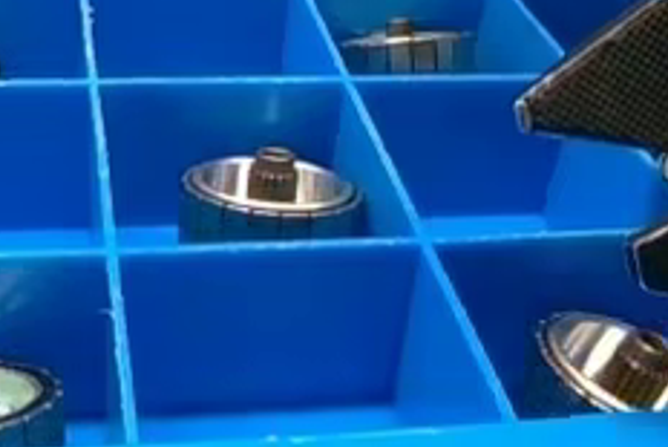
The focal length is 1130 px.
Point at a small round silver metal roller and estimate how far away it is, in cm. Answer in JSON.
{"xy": [263, 197], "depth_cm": 21.1}
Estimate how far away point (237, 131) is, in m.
0.227
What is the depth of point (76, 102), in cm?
22.0
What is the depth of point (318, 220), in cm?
20.5
